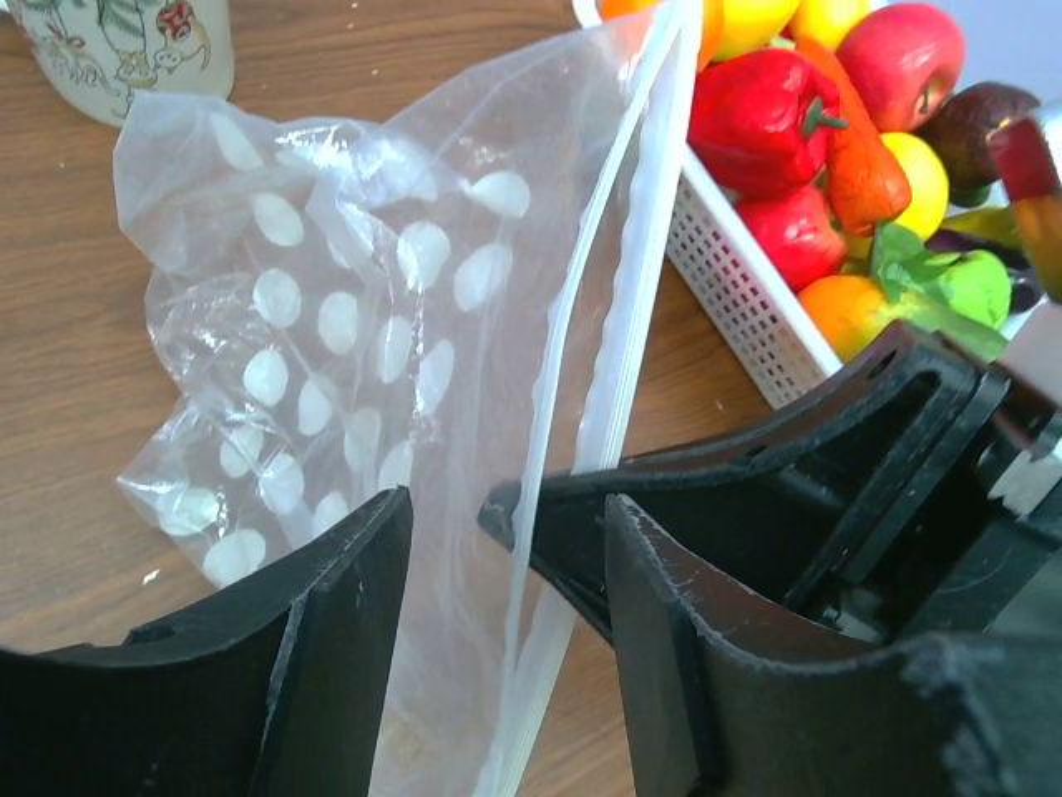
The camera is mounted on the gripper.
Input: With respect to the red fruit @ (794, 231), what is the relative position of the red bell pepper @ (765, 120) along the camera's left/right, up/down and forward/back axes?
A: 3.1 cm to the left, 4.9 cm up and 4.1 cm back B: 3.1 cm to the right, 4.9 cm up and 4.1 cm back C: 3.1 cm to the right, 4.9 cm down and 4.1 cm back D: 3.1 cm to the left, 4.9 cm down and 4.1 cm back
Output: A: 3.1 cm to the left, 4.9 cm up and 4.1 cm back
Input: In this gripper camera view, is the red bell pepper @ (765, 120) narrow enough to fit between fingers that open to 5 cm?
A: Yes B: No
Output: B: No
